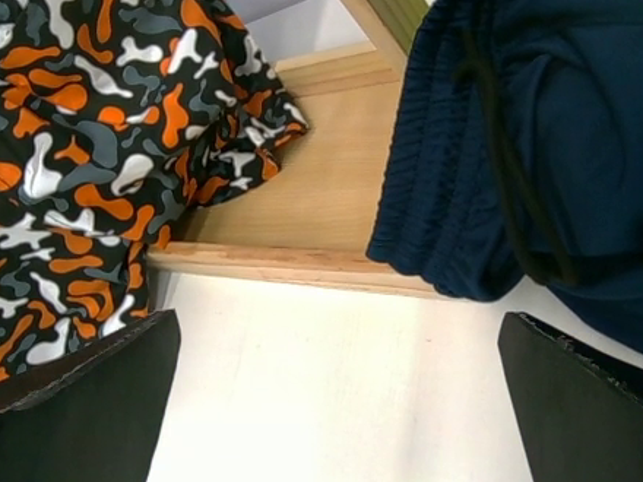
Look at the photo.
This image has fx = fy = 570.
depth separation point <582, 143> to point <297, 440> (centimetres): 25.0
larger camera distance point <586, 126> or point <85, 215>: point <85, 215>
point <564, 192> camera depth (centimetres): 22.7
sensor-to-point <477, 62> distance (centimetres): 24.3
